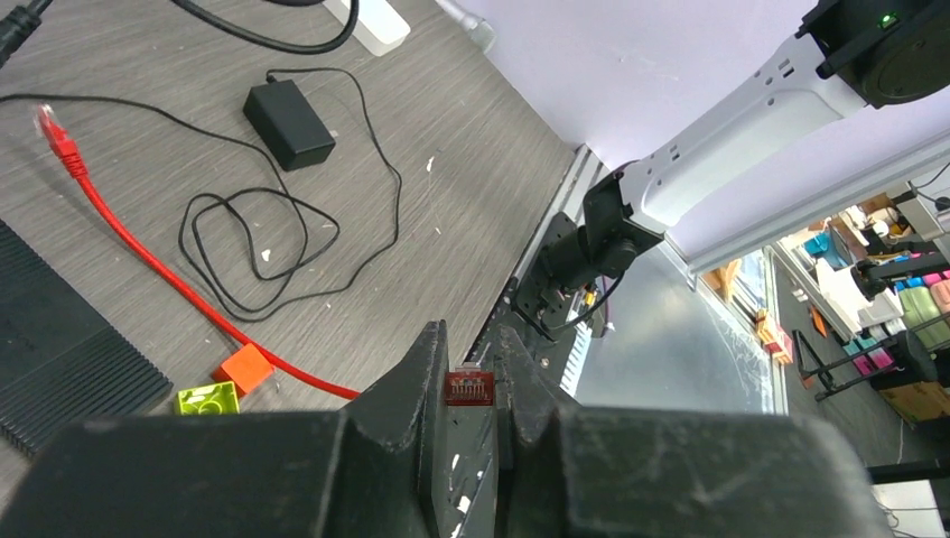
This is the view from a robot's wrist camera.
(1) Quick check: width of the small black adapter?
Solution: 0.052 m
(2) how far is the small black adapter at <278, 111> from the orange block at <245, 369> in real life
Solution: 0.223 m
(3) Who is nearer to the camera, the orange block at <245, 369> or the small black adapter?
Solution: the orange block
